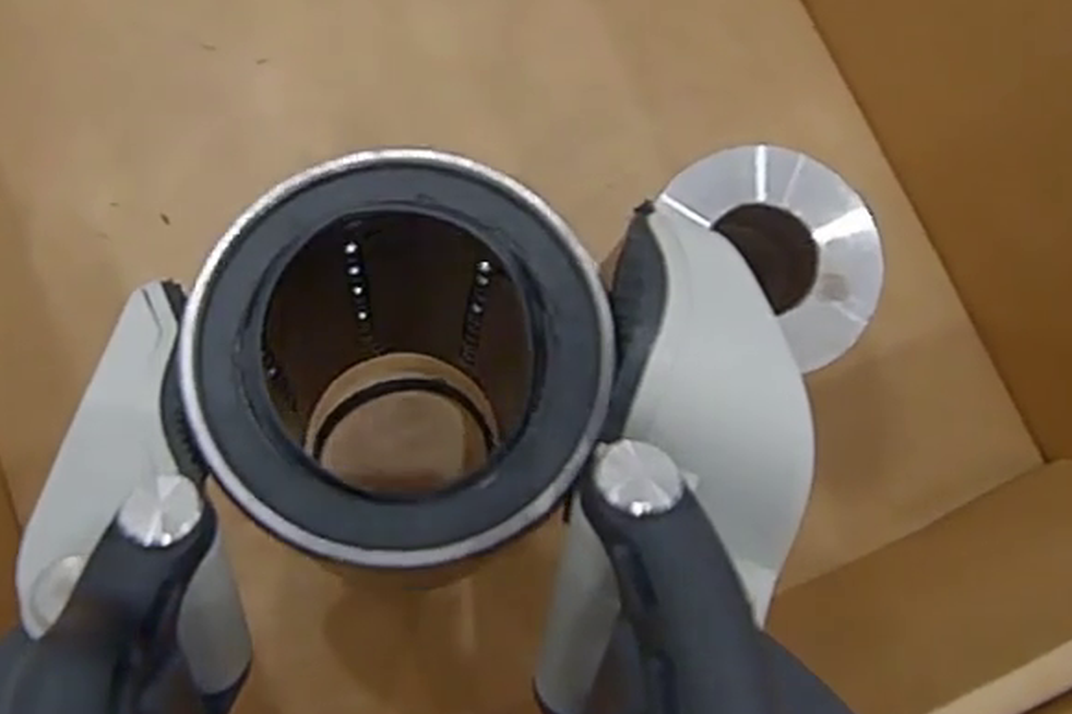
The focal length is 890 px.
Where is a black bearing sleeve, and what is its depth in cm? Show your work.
Location: (571, 351)
Endpoints: (311, 555), (484, 167)
Apparent size = sqrt((484 - 311)**2 + (555 - 167)**2) = 425 px
True size ~ 5.2 cm
Distance = focal length * true size / apparent size = 890 * 5.2 / 425 = 10.9 cm
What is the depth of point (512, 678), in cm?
17.5
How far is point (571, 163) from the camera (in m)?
0.19
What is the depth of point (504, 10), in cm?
20.0
